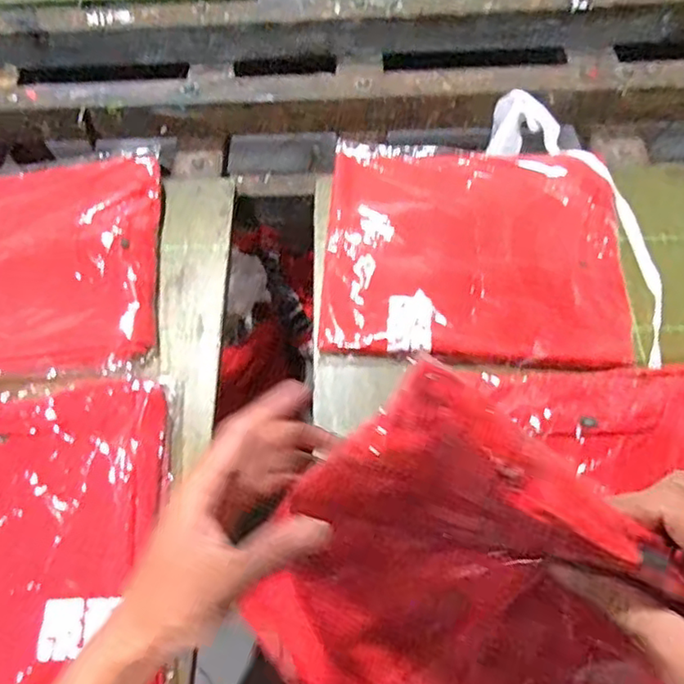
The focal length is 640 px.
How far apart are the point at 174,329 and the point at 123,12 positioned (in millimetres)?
448

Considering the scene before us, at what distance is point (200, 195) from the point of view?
0.694m

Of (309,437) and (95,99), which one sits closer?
(309,437)

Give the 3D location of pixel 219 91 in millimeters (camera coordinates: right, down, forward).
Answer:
(-141, -288, 704)

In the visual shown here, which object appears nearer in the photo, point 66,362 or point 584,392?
point 584,392

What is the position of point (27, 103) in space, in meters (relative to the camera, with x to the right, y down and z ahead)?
(-0.370, -0.281, 0.708)

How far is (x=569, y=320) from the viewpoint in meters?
0.603

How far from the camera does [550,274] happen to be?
2.056 feet

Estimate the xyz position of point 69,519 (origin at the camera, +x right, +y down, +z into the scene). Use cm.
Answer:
(-22.1, 14.2, 50.9)

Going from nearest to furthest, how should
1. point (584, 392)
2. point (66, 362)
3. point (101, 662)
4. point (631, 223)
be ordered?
point (101, 662) < point (584, 392) < point (66, 362) < point (631, 223)

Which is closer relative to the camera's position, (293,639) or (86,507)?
(293,639)

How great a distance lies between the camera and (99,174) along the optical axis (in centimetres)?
67.0

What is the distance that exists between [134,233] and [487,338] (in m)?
0.361

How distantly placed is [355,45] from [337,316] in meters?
0.424

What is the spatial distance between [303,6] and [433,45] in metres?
0.170

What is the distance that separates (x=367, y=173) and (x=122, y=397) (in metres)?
0.340

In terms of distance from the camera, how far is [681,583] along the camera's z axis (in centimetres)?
26.4

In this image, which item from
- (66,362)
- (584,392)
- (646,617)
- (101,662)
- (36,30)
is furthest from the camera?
(36,30)

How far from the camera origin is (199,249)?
2.152 feet

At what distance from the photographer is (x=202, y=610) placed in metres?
0.330

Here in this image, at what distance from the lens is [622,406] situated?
0.479 metres

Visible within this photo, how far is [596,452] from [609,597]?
206 mm

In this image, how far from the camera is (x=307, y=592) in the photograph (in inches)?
15.43
